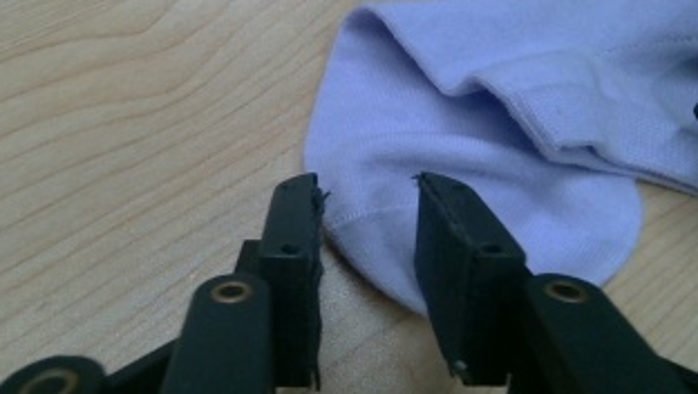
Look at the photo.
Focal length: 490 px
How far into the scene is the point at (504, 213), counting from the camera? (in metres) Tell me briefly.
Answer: The point at (504, 213) appears at a camera distance of 0.100 metres.
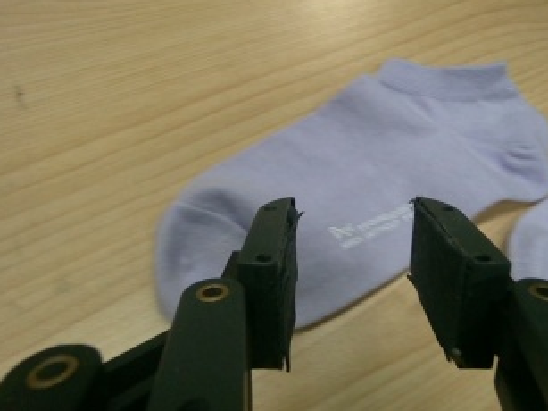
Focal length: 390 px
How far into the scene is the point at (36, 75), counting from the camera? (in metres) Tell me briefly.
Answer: The point at (36, 75) appears at a camera distance of 0.194 metres.
